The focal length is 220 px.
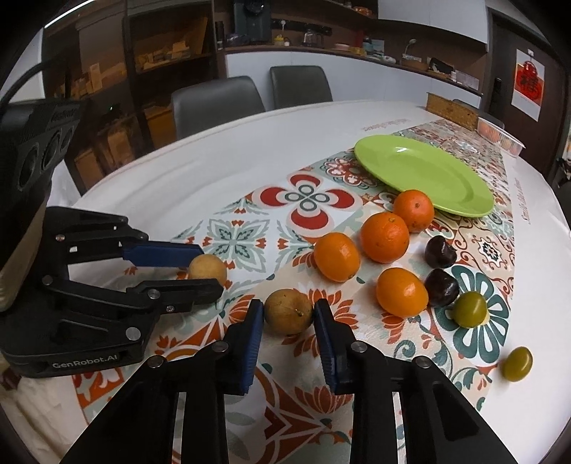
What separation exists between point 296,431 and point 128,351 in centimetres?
9.2

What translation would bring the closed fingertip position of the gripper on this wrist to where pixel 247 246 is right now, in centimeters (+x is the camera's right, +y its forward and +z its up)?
(-3.5, 5.0, 3.6)

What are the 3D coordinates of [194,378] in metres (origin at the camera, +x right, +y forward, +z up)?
(-0.031, 0.058, -0.043)

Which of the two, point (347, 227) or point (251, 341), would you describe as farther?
point (347, 227)

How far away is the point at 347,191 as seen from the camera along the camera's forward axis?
0.230 metres

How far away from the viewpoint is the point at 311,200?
8.66 inches

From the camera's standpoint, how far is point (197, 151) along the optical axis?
337mm

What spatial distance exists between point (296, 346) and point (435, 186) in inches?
10.23

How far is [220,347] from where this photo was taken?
0.075 m

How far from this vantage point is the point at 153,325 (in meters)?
0.085

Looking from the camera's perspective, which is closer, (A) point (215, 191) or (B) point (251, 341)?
(B) point (251, 341)

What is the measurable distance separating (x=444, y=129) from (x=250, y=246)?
724 millimetres

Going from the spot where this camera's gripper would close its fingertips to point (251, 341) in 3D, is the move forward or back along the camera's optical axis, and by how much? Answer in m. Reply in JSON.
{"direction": "back", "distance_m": 0.046}

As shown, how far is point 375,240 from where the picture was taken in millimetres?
148

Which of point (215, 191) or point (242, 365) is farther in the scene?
point (215, 191)

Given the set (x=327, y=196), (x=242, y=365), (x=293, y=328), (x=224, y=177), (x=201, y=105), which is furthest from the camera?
(x=201, y=105)

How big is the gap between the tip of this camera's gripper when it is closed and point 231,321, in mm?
40

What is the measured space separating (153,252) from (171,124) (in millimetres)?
993

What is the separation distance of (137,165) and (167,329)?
0.353m

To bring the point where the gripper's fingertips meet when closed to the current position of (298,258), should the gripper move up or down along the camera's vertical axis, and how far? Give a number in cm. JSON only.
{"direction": "up", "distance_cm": 2.7}

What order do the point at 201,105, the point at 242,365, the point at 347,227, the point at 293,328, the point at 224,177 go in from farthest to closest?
1. the point at 201,105
2. the point at 224,177
3. the point at 347,227
4. the point at 293,328
5. the point at 242,365

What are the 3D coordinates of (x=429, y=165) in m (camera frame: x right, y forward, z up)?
(0.222, 0.279, 0.127)

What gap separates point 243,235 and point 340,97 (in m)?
1.476

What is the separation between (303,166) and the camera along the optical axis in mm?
273

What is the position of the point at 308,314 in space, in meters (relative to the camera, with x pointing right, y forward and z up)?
(0.010, 0.111, -0.036)

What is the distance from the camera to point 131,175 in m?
0.300

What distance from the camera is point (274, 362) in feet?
0.383
